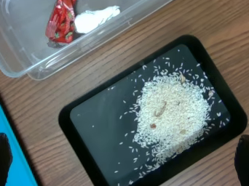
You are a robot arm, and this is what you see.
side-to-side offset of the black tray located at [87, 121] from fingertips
63 mm to the left.
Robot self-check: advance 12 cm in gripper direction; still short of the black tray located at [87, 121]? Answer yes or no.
Yes.
